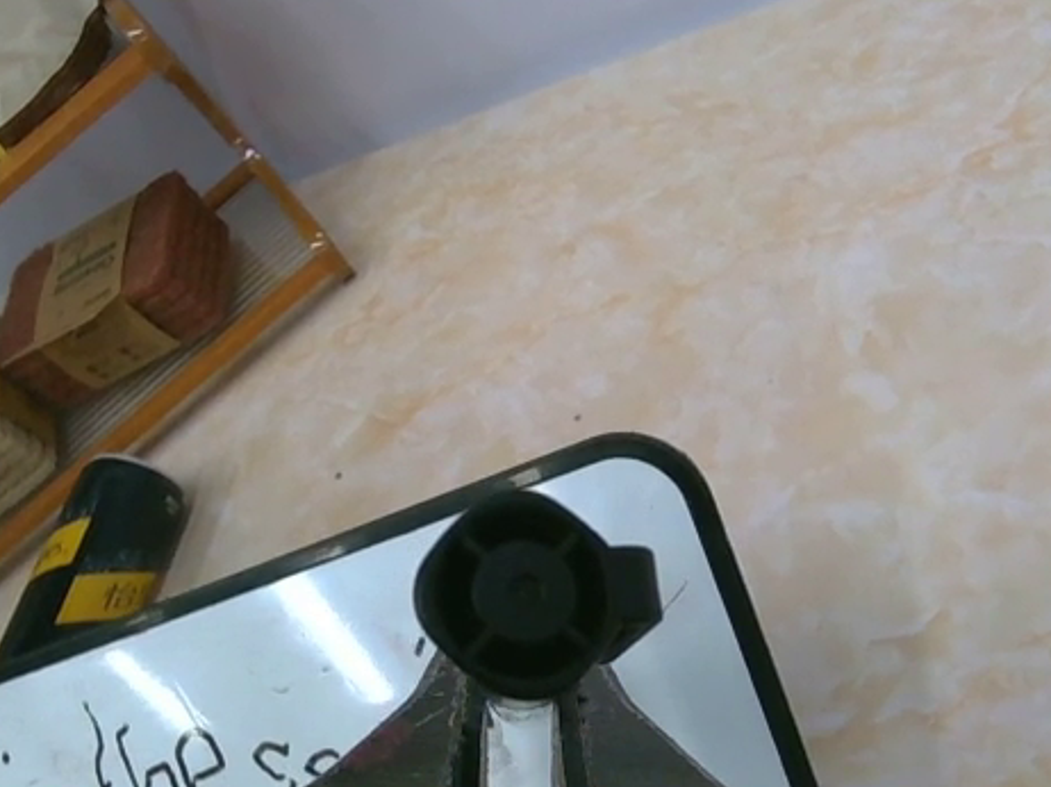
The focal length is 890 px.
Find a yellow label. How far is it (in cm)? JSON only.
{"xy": [101, 597], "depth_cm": 45.6}
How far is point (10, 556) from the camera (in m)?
0.574
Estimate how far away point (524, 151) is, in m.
0.548
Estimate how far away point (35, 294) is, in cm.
57.7
